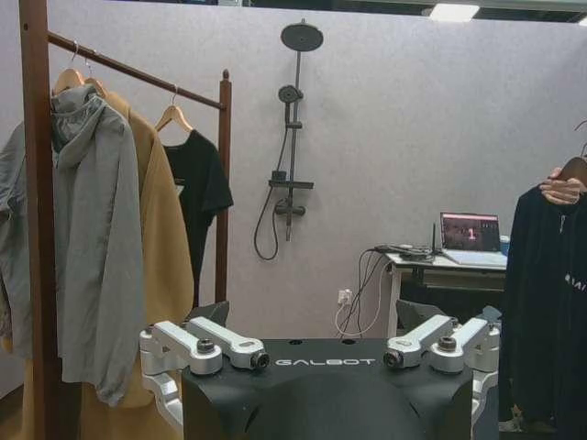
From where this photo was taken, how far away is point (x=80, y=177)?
About 2.6 ft
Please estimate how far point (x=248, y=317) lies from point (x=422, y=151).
About 5.1 ft
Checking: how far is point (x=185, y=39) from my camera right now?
About 7.3 ft
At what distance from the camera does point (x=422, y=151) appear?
About 7.4 ft
